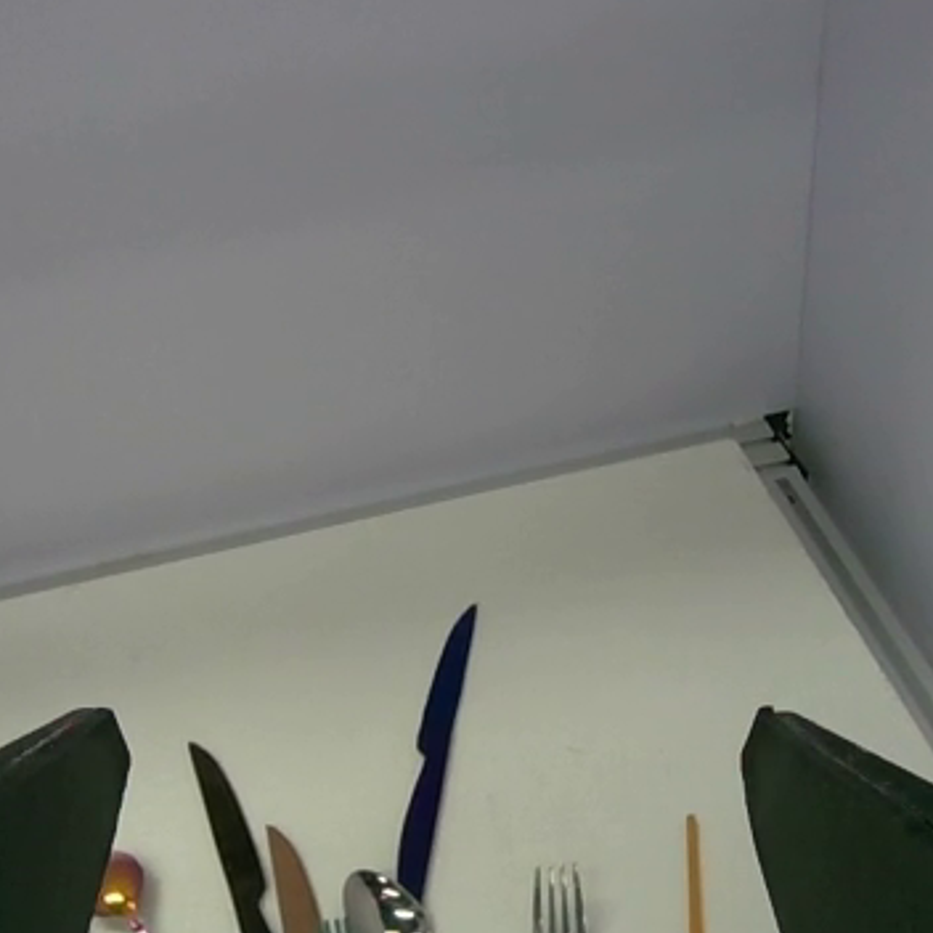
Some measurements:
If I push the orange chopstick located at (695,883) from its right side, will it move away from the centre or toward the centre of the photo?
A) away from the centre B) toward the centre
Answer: B
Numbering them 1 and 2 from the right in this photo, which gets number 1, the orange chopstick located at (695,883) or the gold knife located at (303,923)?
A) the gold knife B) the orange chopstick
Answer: B
